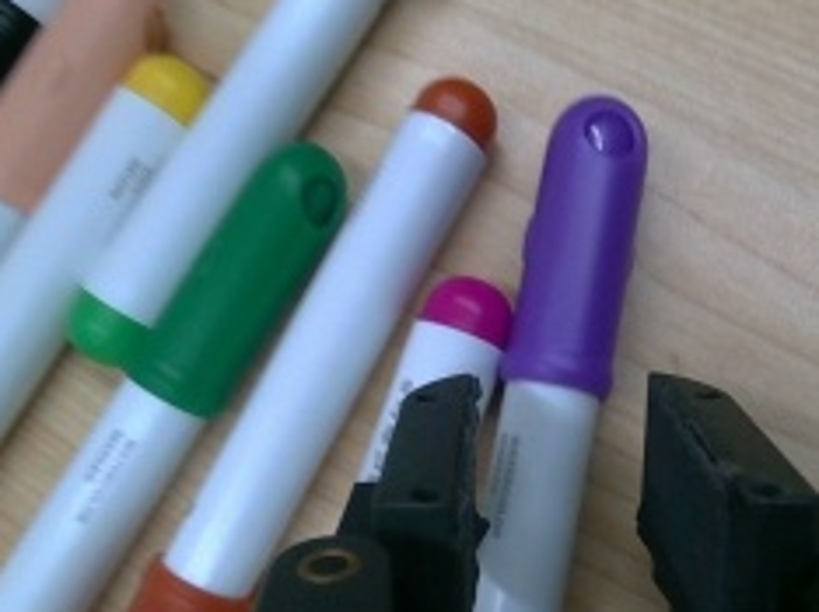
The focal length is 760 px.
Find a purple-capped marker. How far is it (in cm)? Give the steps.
Position in the image: (582, 229)
Opposite edges: (498, 443), (585, 458)
Size in the image = sqrt((585 - 498)^2 + (458 - 443)^2) = 88 px
True size: about 1.3 cm
Distance = focal length * true size / size in the image = 760 * 1.3 / 88 = 11.2 cm
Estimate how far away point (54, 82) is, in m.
0.128
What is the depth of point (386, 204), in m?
0.119
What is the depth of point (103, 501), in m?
0.117
